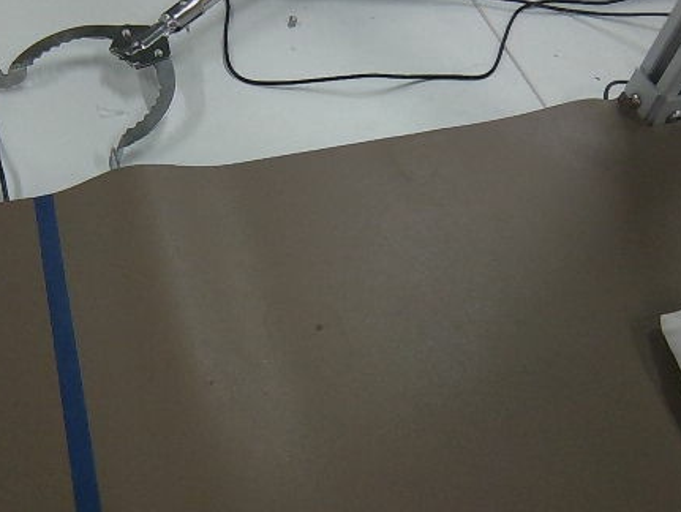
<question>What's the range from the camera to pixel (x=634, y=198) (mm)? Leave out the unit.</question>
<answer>444</answer>
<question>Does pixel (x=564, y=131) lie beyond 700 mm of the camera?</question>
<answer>no</answer>
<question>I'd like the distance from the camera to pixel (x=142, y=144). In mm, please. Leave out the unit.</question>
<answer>568</answer>
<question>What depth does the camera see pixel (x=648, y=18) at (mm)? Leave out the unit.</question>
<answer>740</answer>
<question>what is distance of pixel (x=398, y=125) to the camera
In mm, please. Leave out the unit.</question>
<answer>616</answer>
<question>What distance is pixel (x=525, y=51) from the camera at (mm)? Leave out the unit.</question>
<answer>691</answer>
